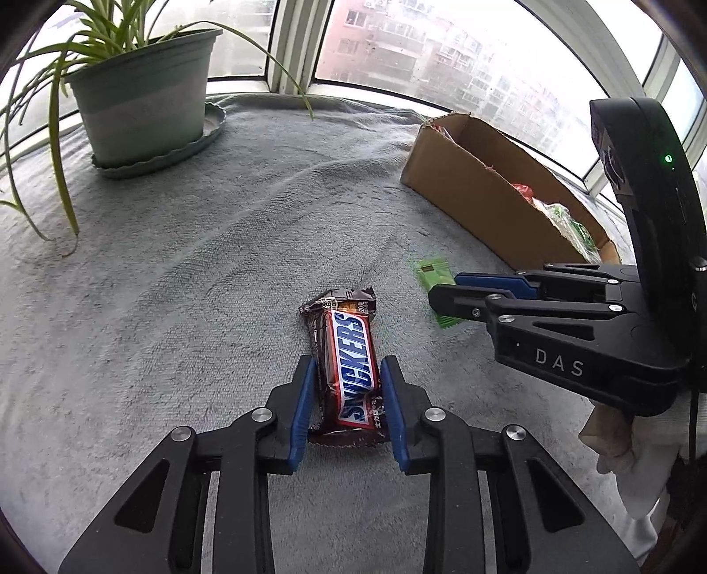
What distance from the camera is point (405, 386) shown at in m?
0.093

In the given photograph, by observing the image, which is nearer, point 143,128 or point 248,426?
point 248,426

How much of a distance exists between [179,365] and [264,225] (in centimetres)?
10.0

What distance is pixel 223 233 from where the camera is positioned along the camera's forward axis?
154 millimetres

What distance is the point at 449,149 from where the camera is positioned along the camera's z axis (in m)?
0.178

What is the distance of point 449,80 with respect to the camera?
326 millimetres

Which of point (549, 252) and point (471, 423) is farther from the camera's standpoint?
point (549, 252)

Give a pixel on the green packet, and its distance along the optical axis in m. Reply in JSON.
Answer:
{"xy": [433, 272], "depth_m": 0.177}

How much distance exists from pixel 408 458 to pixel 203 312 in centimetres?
11.7

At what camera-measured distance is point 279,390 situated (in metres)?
0.092

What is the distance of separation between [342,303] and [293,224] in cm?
7.3

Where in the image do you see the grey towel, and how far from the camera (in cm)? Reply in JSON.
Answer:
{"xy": [199, 274], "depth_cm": 13.7}

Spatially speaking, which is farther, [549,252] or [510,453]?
[549,252]

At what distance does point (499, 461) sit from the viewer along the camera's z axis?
5.9 centimetres

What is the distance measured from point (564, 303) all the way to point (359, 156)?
0.222 meters

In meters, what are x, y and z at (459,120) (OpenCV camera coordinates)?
(0.131, -0.205, 0.253)

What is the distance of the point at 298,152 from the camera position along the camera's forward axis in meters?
0.223

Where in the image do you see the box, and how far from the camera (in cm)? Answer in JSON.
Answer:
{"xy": [464, 194], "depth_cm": 19.6}

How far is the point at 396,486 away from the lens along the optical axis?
0.104m

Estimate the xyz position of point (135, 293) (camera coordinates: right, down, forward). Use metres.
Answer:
(-0.121, 0.000, 0.120)
